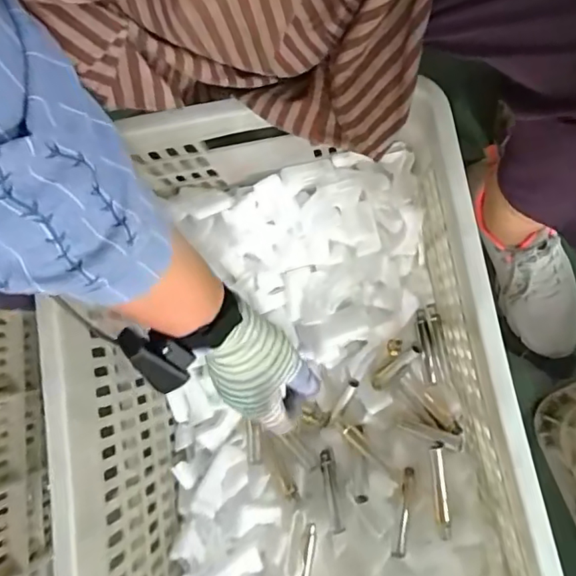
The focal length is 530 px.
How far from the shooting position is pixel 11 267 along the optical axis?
0.34m

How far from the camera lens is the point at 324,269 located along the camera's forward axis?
2.076ft

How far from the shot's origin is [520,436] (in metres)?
0.40

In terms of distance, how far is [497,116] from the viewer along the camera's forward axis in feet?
2.26

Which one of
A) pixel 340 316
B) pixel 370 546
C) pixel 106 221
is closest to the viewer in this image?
pixel 106 221

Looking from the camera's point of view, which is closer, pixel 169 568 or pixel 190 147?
pixel 190 147

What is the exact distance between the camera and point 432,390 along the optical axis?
562 mm

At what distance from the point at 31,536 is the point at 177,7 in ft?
1.79

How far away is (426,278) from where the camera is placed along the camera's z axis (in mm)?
596

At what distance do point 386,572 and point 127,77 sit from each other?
0.51m

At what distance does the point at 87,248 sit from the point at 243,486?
13.83 inches

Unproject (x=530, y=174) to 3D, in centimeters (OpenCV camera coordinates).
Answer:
(21.2, -9.8, 42.9)

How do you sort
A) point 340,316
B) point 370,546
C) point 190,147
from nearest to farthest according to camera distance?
point 190,147 → point 370,546 → point 340,316

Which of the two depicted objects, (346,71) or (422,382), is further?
(422,382)

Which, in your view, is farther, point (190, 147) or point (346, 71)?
point (190, 147)

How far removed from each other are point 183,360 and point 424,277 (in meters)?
0.28

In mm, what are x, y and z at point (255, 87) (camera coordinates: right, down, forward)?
(-26, -172, 443)

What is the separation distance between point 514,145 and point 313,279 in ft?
0.92

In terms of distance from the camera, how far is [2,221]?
0.31 m

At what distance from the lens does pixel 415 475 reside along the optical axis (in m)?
0.57

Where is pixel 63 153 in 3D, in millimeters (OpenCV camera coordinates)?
(-127, -80, 320)

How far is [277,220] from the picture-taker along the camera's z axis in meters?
0.61
